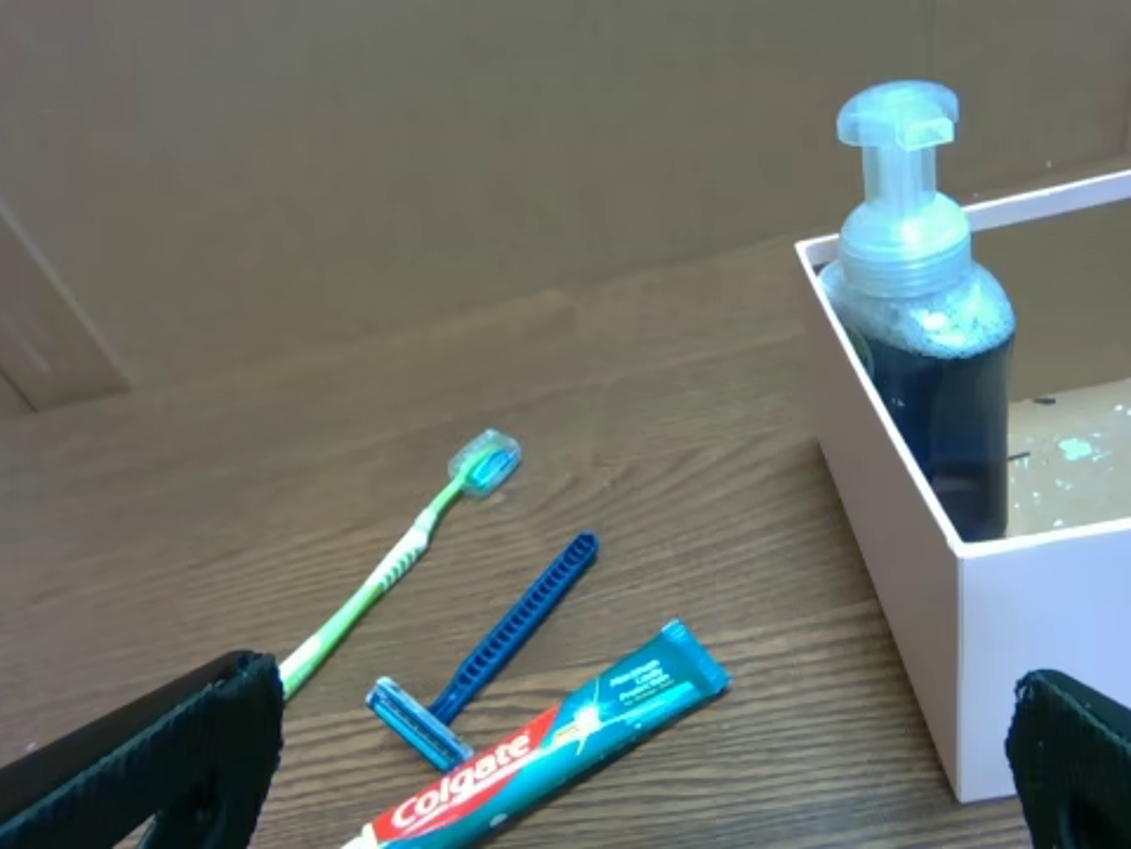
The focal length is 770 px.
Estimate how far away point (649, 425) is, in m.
0.419
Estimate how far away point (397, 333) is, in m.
0.603
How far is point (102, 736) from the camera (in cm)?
6.8
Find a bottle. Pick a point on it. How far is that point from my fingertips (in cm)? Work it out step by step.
Where the fingertips would meet: at (636, 698), depth ≈ 9.5 cm
Bottle: at (920, 305), depth ≈ 24.6 cm
Forward = object depth - fingertip depth = 24.6 - 9.5 = 15.1 cm
Right of the fingertips ≈ 9.0 cm
Down from the fingertips ≈ -7.3 cm
Distance = √(forward² + right² + down²) = √(15.1² + 9.0² + (-7.3)²) = 19.0 cm
